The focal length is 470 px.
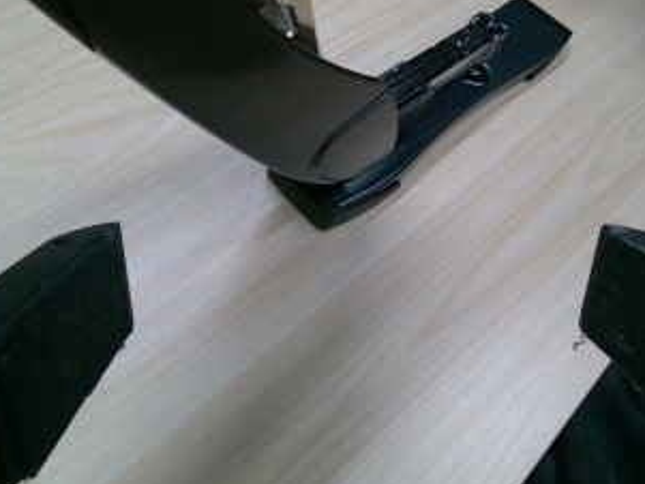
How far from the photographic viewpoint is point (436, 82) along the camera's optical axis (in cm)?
22.5

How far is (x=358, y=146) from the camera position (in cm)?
16.4

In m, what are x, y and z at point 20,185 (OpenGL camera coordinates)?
(-0.136, 0.025, -0.206)

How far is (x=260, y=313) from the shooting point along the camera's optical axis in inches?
7.79

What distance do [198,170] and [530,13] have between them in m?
0.241

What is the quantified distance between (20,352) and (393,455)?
0.504 ft

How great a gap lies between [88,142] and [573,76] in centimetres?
29.7

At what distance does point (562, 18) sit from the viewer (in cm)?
33.4

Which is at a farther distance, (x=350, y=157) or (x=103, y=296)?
(x=350, y=157)

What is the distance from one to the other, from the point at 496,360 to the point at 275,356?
9.8 cm

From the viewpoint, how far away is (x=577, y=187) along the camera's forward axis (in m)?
0.260

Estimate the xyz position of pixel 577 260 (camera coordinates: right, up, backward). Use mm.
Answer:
(131, -9, -237)

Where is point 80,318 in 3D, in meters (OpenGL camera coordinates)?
(-0.040, -0.013, -0.076)

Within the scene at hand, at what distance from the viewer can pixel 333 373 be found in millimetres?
192

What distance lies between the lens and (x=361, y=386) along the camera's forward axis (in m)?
0.191

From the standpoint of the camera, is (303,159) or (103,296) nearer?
(103,296)

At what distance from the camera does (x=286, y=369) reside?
18.9 cm

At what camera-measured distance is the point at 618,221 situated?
0.254 meters

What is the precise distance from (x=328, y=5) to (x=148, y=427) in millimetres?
263

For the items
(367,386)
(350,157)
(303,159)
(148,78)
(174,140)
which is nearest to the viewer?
(148,78)

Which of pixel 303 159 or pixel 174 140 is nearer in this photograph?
pixel 303 159

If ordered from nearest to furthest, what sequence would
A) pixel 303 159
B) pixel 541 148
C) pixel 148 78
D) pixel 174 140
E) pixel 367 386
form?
pixel 148 78, pixel 303 159, pixel 367 386, pixel 174 140, pixel 541 148

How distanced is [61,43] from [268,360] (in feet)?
0.670
